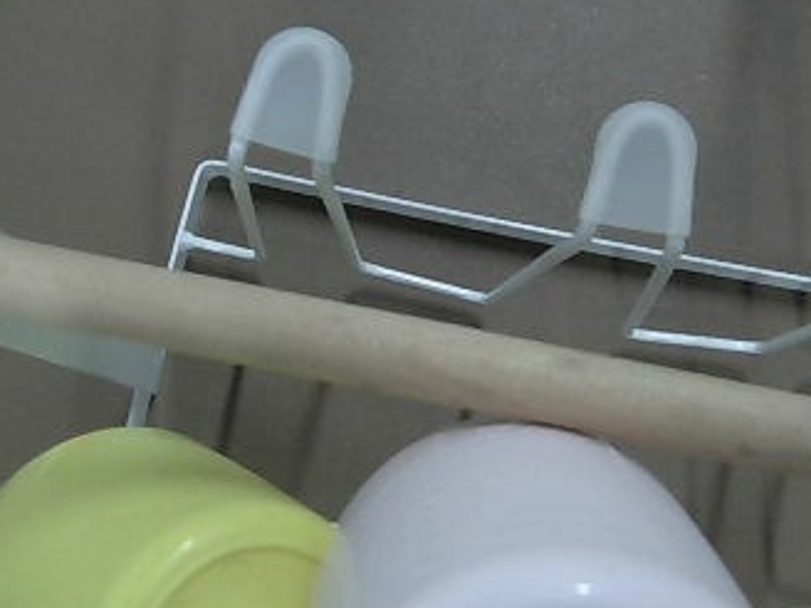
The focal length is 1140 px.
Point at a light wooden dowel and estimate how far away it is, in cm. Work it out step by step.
Pixel: (206, 317)
Edge pixels: (590, 430), (605, 358)
Size in the image = sqrt((605 - 590)^2 + (430 - 358)^2) = 74 px
Real size ≈ 1.2 cm
Distance = focal length * real size / size in the image = 1140 * 1.2 / 74 = 18.5 cm
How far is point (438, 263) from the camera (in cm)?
36.9
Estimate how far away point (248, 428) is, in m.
0.35
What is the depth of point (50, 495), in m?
0.23
